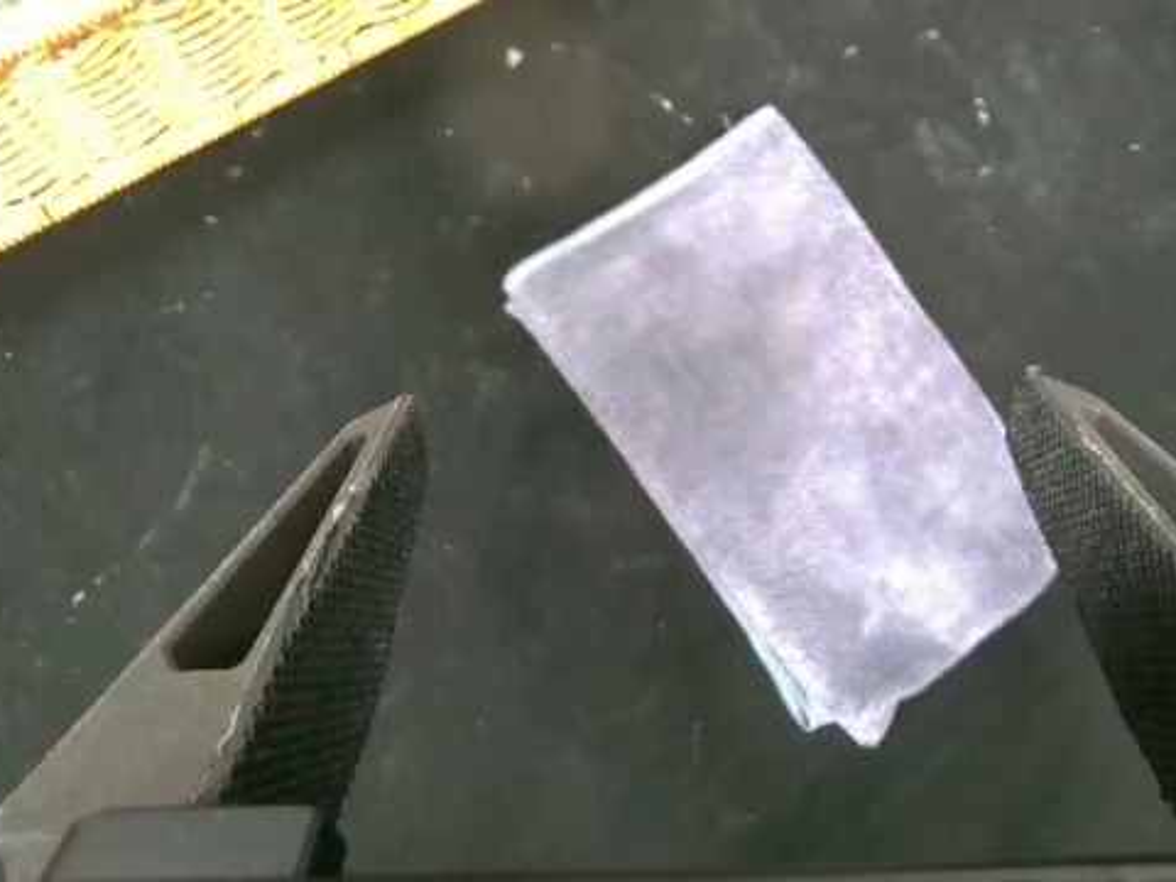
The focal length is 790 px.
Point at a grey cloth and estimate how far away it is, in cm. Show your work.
Pixel: (726, 319)
Endpoints: (638, 197), (960, 657)
Apparent size = √((960 - 638)² + (657 - 197)²) = 562 px
Physical size ≈ 17.9 cm
Depth = focal length × physical size / apparent size = 790 × 17.9 / 562 = 25.2 cm
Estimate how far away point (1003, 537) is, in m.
0.250
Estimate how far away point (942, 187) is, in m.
0.289
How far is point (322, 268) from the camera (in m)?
0.250
